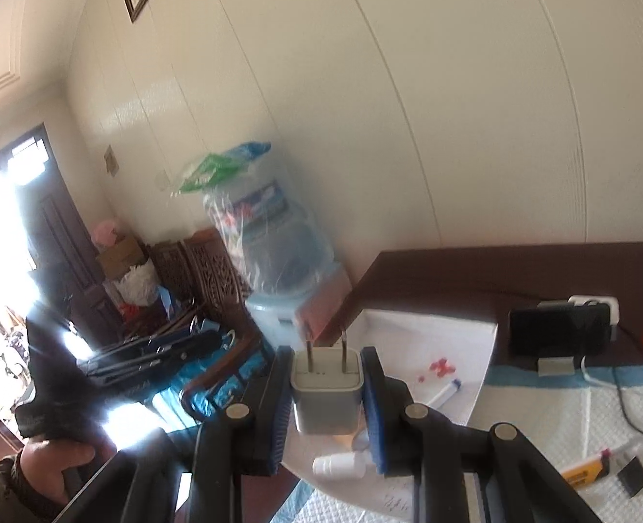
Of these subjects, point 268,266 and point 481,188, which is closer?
point 481,188

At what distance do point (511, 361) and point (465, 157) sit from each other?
17.58 inches

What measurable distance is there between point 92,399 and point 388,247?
31.74 inches

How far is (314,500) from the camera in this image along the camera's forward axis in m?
0.286

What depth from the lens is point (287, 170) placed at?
81.7 cm

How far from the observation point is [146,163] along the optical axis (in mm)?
1389

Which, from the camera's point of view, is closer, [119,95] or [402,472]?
[402,472]

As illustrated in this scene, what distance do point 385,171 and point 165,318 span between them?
157.7cm

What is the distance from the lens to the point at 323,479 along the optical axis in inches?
11.53

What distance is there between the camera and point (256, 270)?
0.815 m

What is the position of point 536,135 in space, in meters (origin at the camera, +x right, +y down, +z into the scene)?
(0.439, -0.264, 0.458)

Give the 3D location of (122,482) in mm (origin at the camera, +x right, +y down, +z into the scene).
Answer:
(-48, 51, 44)

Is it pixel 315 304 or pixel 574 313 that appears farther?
pixel 315 304

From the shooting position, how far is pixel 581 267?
1.372 feet

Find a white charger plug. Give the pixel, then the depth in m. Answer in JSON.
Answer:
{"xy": [327, 392], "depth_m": 0.093}

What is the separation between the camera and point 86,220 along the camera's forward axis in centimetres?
208.7

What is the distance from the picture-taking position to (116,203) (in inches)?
81.06

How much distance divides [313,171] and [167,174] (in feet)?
2.974
